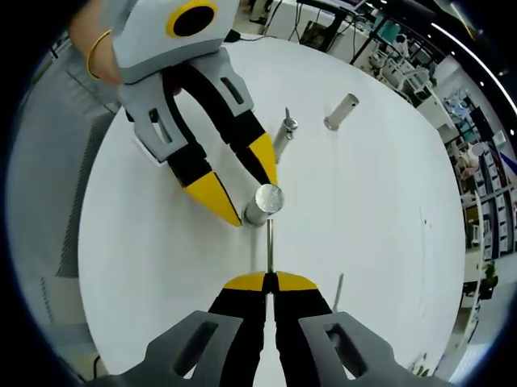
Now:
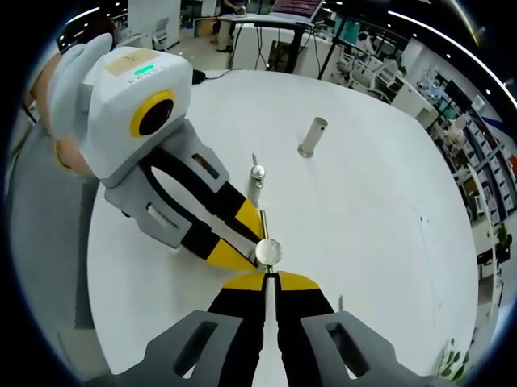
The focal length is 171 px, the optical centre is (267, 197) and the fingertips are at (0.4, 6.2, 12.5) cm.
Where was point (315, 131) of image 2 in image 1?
[345, 106]
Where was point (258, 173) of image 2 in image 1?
[291, 125]
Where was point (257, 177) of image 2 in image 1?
[289, 128]
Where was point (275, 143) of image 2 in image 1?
[303, 109]
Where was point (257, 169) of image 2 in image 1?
[290, 121]
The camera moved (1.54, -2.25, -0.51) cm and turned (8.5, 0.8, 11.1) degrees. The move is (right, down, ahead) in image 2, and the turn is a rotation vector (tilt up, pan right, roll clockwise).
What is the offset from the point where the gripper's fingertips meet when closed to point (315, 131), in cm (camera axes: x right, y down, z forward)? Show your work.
Match in image 1: (345, 106)
Lens distortion: too large to triangulate
Depth: about 21.3 cm
Right of the camera: about 6.5 cm
Down from the camera: about -9.0 cm
From the fingertips = (right, down, depth) - fingertips = (6.5, -9.0, 21.3) - (0.4, 6.2, 12.5) = (6.1, -15.2, 8.8) cm
Is that point where the fingertips would close? no
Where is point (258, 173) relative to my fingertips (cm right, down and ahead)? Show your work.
Match in image 1: (291, 125)
Lens distortion: too large to triangulate
Depth: about 14.7 cm
Right of the camera = (x - centre x) * depth / focal length = (258 - 267) * 14.7 / 171 = -0.8 cm
Down from the camera = (y - centre y) * depth / focal length = (173 - 197) * 14.7 / 171 = -2.1 cm
From the fingertips = (right, down, depth) - fingertips = (-0.8, -2.1, 14.7) - (0.4, 6.2, 12.5) = (-1.2, -8.3, 2.2) cm
Is that point where the fingertips would close? no
